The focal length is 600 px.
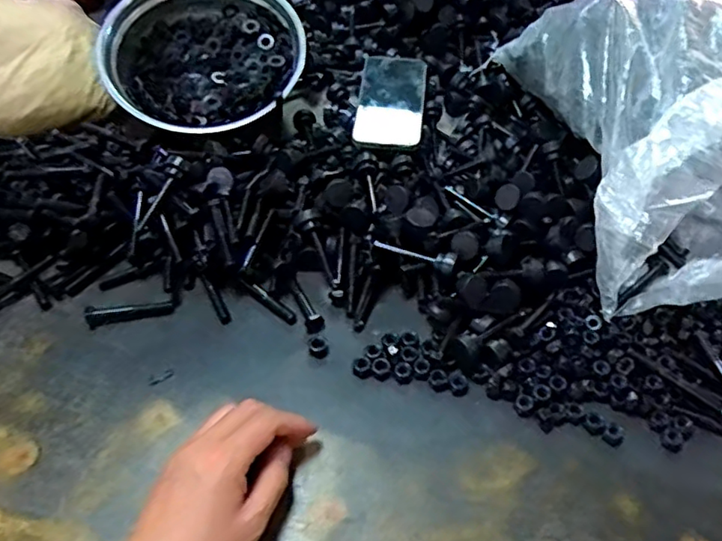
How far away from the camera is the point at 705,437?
477mm

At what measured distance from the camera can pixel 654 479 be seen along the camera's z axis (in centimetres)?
46.1

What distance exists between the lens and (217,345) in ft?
1.76

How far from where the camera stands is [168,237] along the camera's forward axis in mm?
565

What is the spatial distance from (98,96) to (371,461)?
0.50 m

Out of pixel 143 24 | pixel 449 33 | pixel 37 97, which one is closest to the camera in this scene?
pixel 37 97

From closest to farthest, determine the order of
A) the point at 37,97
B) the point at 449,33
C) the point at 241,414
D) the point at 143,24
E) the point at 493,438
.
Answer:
the point at 241,414 < the point at 493,438 < the point at 37,97 < the point at 143,24 < the point at 449,33

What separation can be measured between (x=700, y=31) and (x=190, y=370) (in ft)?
1.80

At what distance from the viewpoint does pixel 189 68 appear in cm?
71.1

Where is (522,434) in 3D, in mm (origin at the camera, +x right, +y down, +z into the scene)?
(131, 133, 480)

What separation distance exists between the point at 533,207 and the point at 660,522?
0.29 meters

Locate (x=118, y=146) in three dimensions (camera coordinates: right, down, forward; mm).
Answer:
(-236, -122, 616)

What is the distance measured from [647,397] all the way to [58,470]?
465 mm

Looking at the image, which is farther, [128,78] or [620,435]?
[128,78]

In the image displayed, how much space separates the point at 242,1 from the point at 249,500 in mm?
582

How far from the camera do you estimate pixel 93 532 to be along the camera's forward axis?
1.439 ft

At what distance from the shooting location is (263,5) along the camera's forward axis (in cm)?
72.6

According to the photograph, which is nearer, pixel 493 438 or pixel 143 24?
pixel 493 438

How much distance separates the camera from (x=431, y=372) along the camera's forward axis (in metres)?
0.51

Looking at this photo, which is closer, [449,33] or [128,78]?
[128,78]

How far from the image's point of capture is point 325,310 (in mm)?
550

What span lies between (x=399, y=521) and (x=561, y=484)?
0.420ft

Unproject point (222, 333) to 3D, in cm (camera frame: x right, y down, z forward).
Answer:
(-12.0, 5.5, 54.4)
